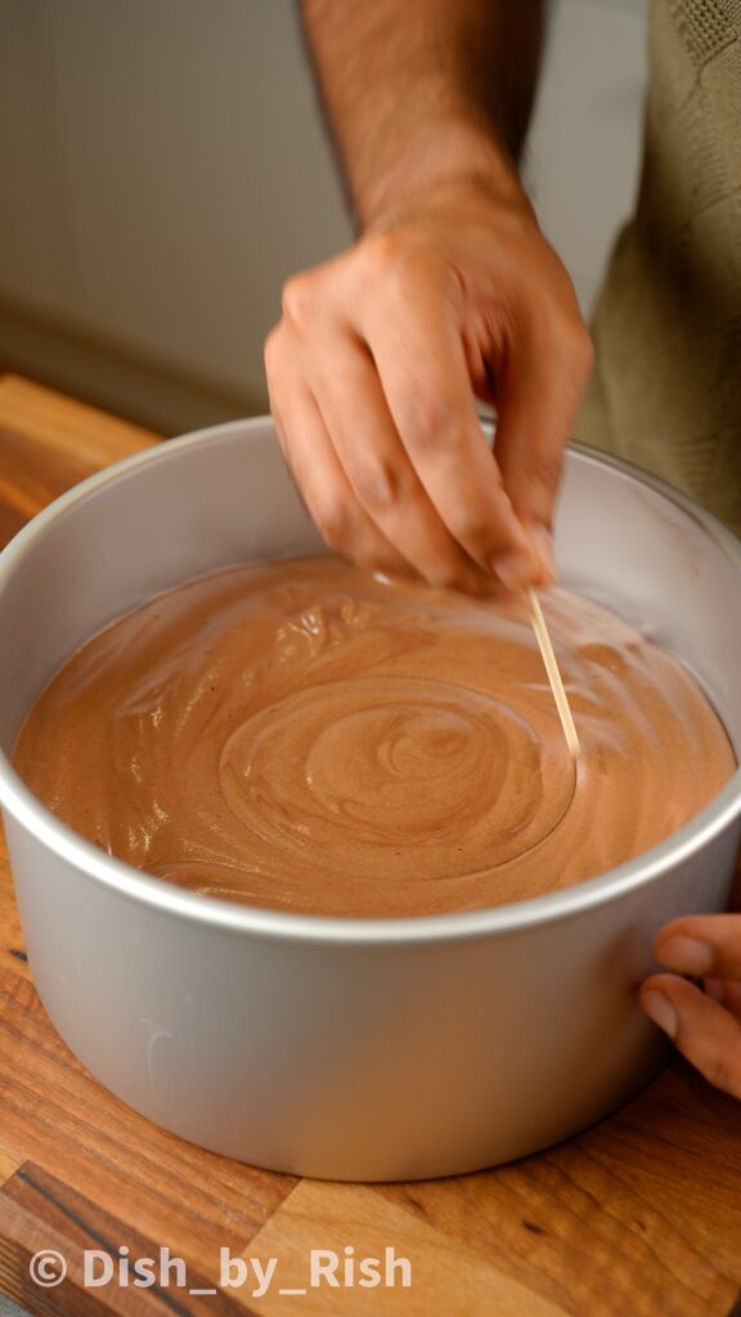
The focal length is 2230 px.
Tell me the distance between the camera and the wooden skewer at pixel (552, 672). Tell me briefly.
Its depth is about 60.8 cm.

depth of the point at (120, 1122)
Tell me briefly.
The point at (120, 1122) sits about 55.9 cm away.

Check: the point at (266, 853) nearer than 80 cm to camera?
Yes.

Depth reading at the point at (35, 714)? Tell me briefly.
64.6 cm, roughly.

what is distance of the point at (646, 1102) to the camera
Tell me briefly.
I'd estimate 56.8 cm.

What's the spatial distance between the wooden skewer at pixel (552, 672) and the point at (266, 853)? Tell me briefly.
That's roughly 9.2 cm.

